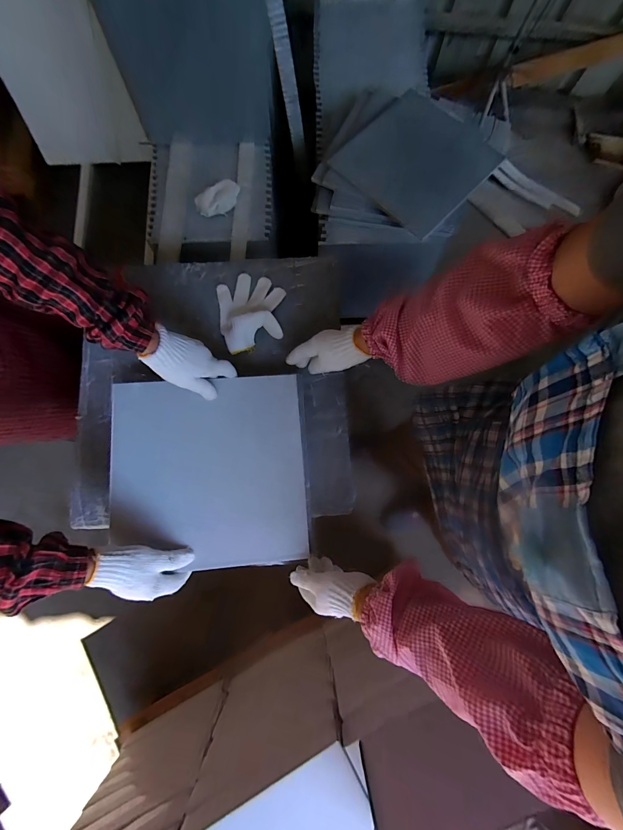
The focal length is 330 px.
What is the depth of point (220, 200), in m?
0.83
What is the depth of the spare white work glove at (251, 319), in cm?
62.0
